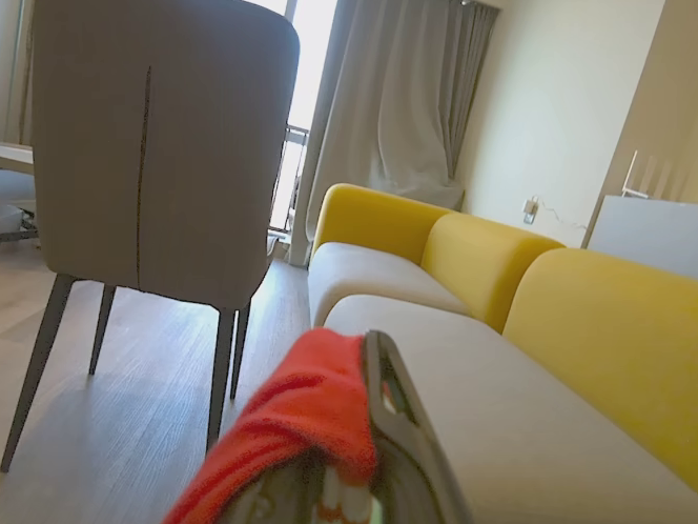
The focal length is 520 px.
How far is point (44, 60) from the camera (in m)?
0.76
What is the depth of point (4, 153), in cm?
209.1
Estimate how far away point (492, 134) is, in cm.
316.9
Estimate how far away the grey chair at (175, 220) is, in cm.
86.7
